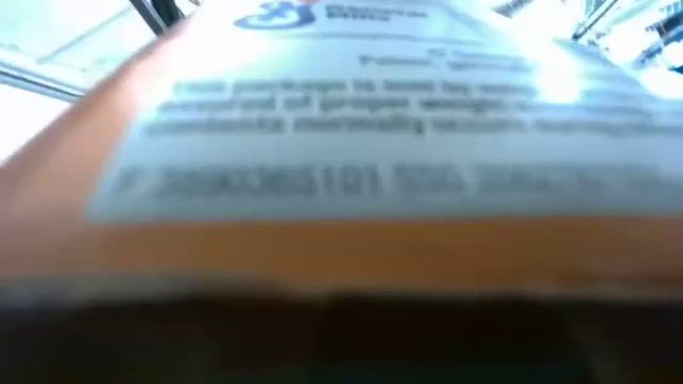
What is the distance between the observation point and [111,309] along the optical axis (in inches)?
1.73

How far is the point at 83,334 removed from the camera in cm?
4.4

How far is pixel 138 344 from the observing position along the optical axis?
44 millimetres
